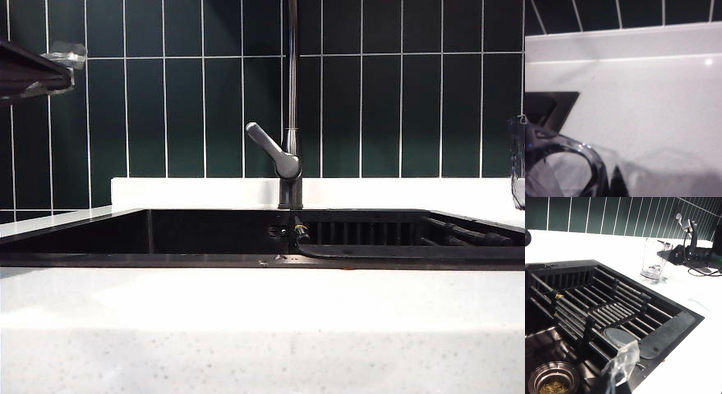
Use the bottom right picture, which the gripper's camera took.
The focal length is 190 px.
Distance to the point at <555, 338> exceeds distance to the point at <719, 328> by how much? 144 mm.
Length of the straight line joining the point at <720, 215> and the counter at <600, 244>? 1521 mm.
please estimate depth for the counter at <600, 244> 777 mm.
Distance of the point at <720, 215> from the lens? 1754 mm.
The point at <580, 285> closer than 1000 mm to the lens? Yes or no? Yes.
I wonder if the point at <543, 378> is further away from the camera than the point at <666, 228>. Yes or no? No.
Distance from the point at <666, 228> to the point at <543, 378>? 1040 mm.
